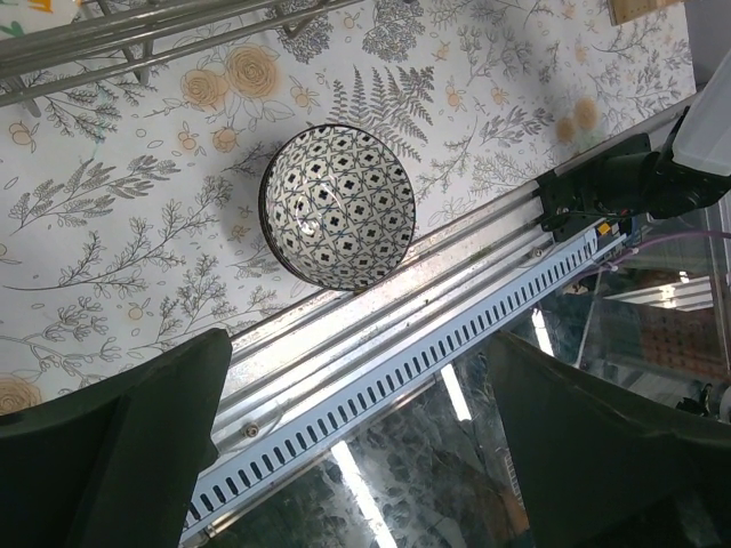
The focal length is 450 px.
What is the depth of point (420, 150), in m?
0.416
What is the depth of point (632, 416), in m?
0.077
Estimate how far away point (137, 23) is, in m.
0.168
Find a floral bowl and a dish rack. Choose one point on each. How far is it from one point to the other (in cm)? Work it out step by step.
Floral bowl: at (336, 194), depth ≈ 30.5 cm
Dish rack: at (105, 31), depth ≈ 16.4 cm
Difference across the image ≈ 8.4 cm
Depth difference = 30.5 − 16.4 = 14.1 cm
Distance = √(difference across the image² + depth difference²) = √(8.4² + 14.1²) = 16.4 cm
